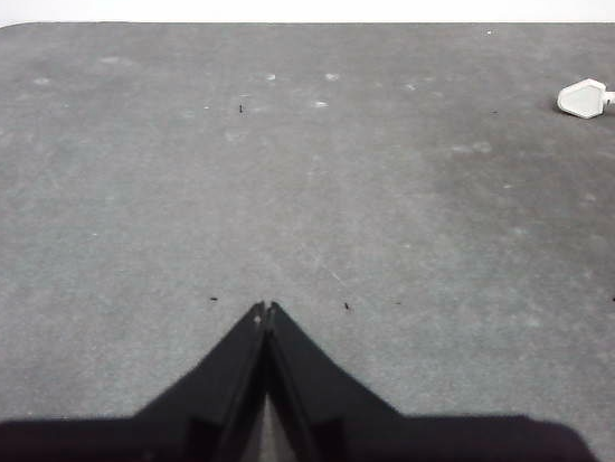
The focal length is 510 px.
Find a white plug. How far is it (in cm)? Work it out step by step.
Pixel: (582, 97)
Edges: (579, 82), (593, 116)
Size in the image = sqrt((593 - 579)**2 + (116 - 82)**2) = 37 px
True size ~ 3.3 cm
Depth = focal length * true size / size in the image = 510 * 3.3 / 37 = 45.5 cm
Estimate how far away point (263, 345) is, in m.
0.111
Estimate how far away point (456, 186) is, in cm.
36.4
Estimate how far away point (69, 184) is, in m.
0.368
